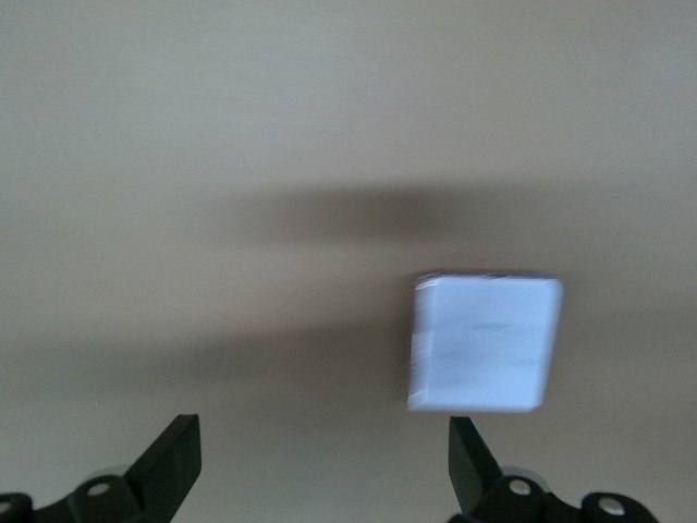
Prompt: Measure the sideways offset of the pale phone at [484, 342] from the jaws.
[1] 9 centimeters right
[2] 9 centimeters left
Response: [1]

Prompt: Along the approach axis only, how far from the fingertips to the pale phone at [484, 342]?
[1] 2 centimeters
[2] 8 centimeters
[3] 4 centimeters
[4] 15 centimeters
Response: [2]

